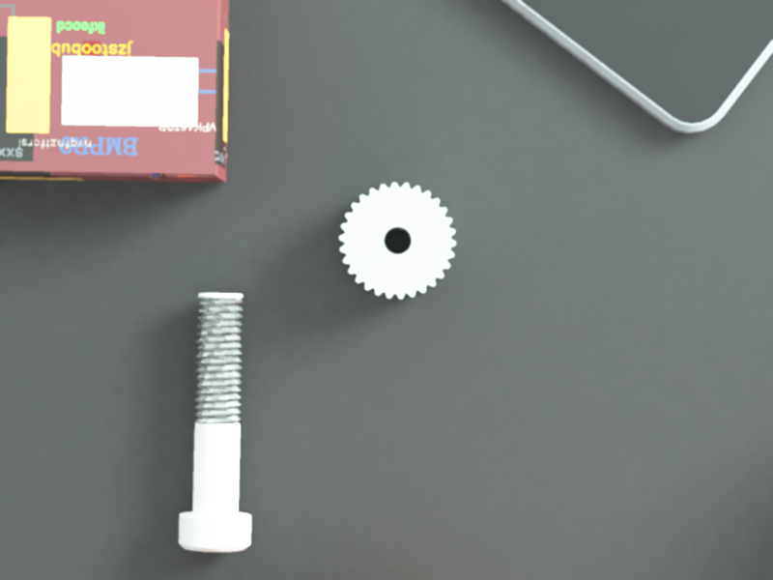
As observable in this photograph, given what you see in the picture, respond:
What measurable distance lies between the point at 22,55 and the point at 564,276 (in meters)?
0.15

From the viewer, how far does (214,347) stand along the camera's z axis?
553mm

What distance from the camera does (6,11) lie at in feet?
1.77

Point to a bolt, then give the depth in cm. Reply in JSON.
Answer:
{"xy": [216, 437], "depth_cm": 55.2}

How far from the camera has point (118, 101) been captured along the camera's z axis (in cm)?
53.9

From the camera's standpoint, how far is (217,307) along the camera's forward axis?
554 millimetres

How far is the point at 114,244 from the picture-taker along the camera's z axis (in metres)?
0.57

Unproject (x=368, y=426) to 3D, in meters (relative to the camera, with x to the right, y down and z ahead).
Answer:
(-0.005, 0.036, 0.567)

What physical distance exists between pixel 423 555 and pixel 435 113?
11.7 centimetres

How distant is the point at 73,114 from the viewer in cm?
53.9

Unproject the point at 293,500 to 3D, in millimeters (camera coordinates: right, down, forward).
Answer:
(-25, 56, 567)

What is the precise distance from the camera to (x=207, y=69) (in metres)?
0.54

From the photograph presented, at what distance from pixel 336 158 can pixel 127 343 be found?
0.07 metres

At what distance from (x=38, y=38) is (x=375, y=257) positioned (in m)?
0.10

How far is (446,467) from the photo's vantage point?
0.57 meters
